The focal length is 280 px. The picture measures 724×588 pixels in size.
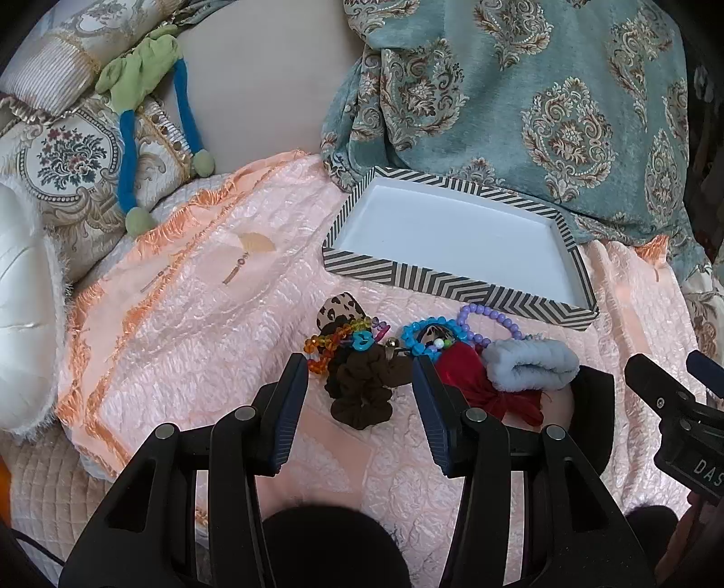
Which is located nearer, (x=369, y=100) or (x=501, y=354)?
(x=501, y=354)

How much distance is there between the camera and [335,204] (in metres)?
0.428

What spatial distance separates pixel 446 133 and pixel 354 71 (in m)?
0.204

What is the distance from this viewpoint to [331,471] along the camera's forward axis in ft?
0.577

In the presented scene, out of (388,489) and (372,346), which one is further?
(372,346)

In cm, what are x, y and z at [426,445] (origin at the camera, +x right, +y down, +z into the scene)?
(5.1, 11.1, 18.3)

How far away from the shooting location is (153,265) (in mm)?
340

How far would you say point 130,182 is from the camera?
0.393 metres

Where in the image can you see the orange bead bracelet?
(328, 347)

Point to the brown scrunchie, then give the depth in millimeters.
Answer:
[362,389], 192 millimeters

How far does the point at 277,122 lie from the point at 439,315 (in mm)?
555

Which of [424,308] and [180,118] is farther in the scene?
[180,118]

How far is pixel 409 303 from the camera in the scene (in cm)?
28.1

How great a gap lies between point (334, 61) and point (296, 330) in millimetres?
526

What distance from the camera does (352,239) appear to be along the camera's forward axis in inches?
13.86

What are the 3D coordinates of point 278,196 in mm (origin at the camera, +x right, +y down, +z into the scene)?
(-131, -164, 425)

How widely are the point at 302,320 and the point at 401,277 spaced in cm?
10.7

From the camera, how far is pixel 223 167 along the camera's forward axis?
0.631 metres

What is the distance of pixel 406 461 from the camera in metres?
0.177
